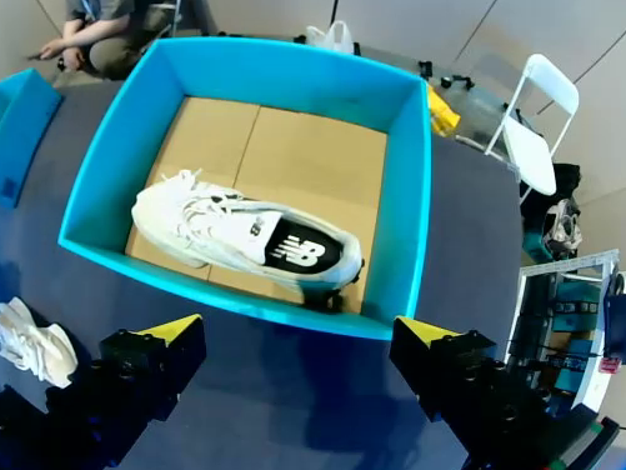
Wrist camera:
Query: Find the depth of the box at pixel 258,68.
Result: 300 mm
Query: Tell me how much more distant the spot at 208,24 is than the spot at 96,250.
Result: 907 mm
Query: What depth would a depth sensor at the camera report for the spot at 109,280?
Result: 314 mm
